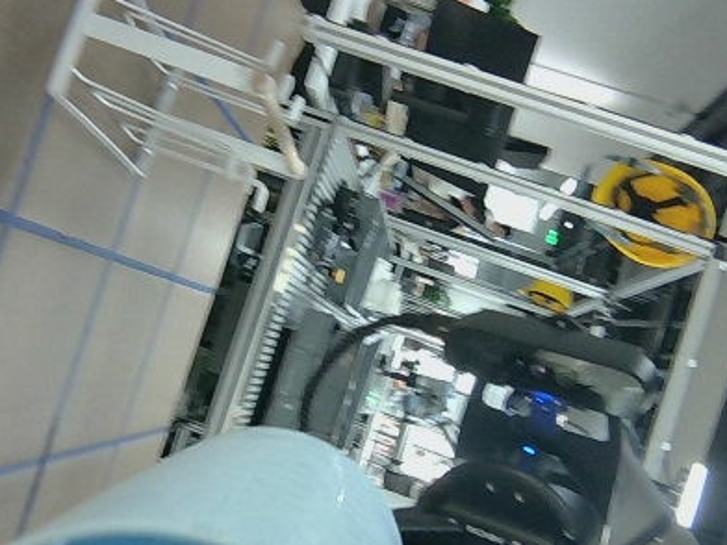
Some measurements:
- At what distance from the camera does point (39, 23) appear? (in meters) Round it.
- 0.67 meters
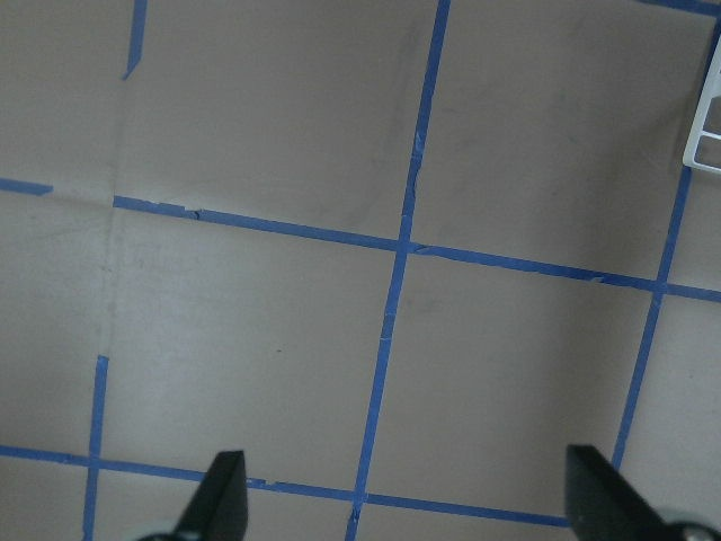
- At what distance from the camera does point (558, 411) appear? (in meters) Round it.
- 0.49 meters
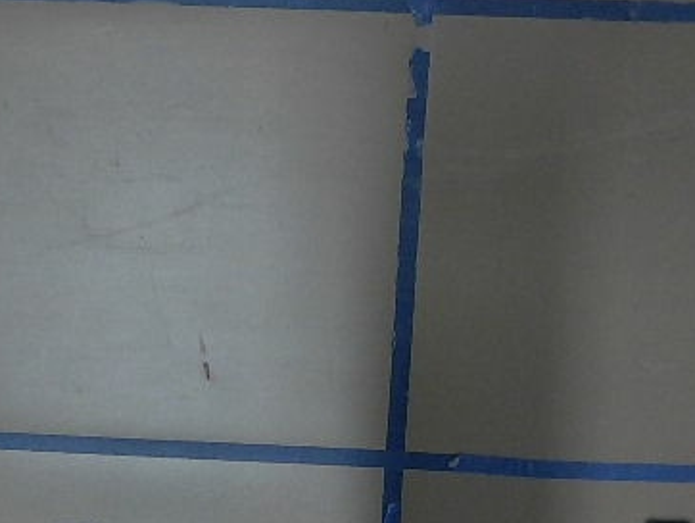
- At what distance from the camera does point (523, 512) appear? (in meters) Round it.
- 0.49 meters
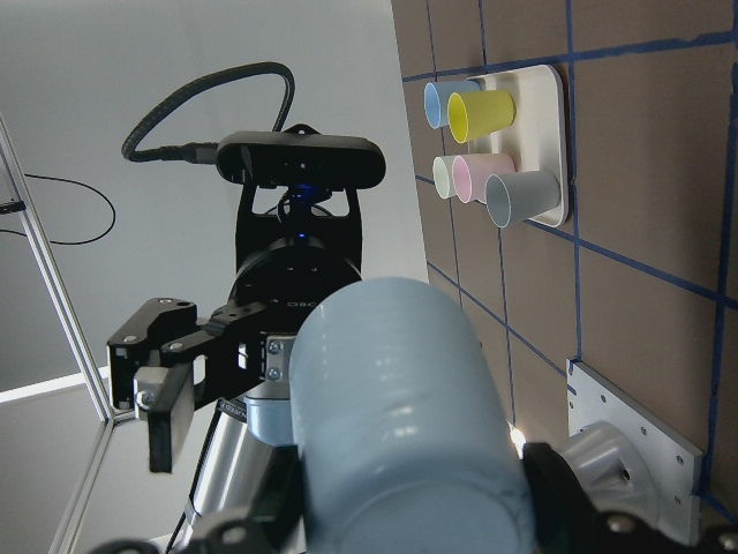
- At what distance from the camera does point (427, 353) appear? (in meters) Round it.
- 0.15 meters
